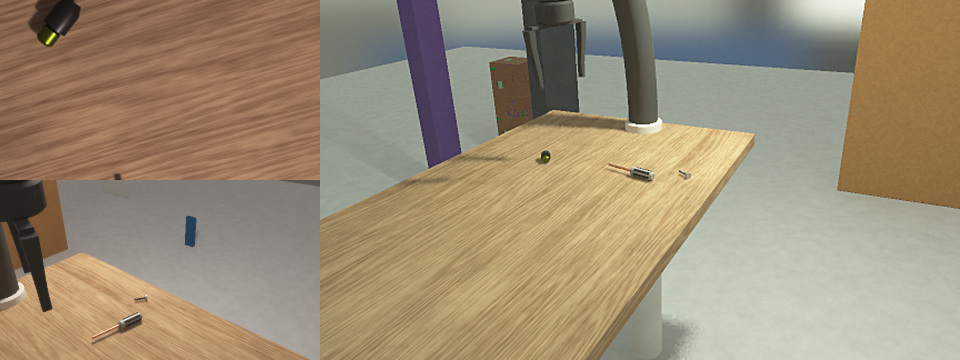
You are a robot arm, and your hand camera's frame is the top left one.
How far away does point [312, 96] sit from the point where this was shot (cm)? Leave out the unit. 37.6
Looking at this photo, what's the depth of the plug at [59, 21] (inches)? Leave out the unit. 11.7
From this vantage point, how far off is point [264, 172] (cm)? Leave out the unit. 38.6
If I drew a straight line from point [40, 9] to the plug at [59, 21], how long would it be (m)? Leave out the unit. 0.025
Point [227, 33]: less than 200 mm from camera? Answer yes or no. No
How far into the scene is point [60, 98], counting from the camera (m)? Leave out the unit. 0.333
